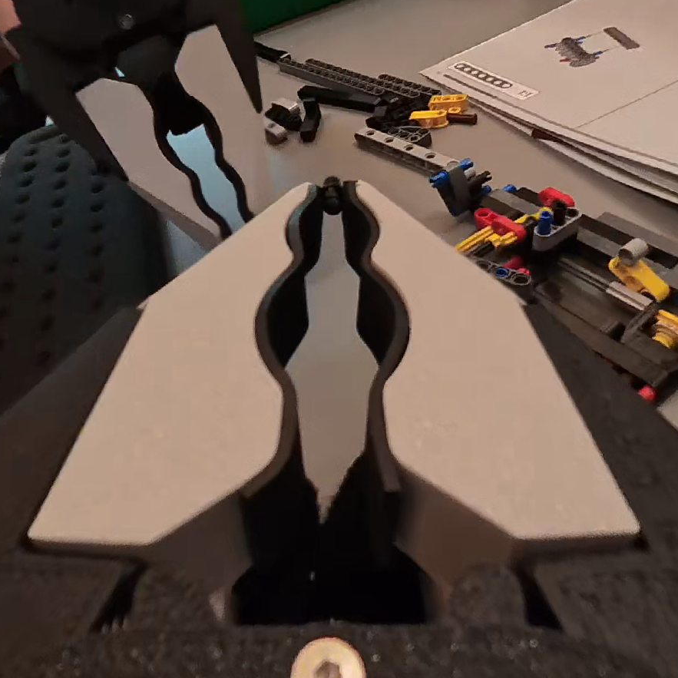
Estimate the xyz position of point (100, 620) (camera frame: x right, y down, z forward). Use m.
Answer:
(-0.022, 0.025, 0.062)

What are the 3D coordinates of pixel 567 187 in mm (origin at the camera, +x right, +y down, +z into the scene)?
(110, -76, 291)

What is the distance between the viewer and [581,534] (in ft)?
0.22

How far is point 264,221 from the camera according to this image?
11.5cm

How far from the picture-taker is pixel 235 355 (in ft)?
0.29

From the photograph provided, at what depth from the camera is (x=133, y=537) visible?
6.8 centimetres

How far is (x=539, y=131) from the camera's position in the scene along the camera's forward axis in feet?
1.05

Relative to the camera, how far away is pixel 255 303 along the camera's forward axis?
96 mm

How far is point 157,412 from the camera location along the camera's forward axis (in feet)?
0.26

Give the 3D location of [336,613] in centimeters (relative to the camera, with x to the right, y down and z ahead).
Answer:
(-0.1, 7.7, 19.4)

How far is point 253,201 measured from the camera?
0.851 ft

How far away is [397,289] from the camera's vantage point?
0.10 metres
